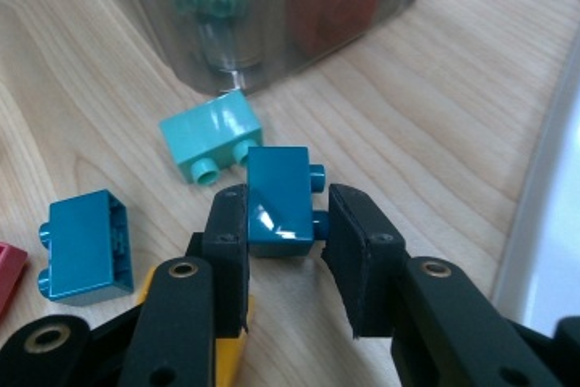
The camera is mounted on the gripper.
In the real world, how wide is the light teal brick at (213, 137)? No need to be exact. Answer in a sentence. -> The breadth of the light teal brick at (213, 137) is about 3 cm.
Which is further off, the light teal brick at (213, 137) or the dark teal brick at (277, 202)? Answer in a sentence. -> Between the light teal brick at (213, 137) and the dark teal brick at (277, 202), the object deeper in the scene is the light teal brick.
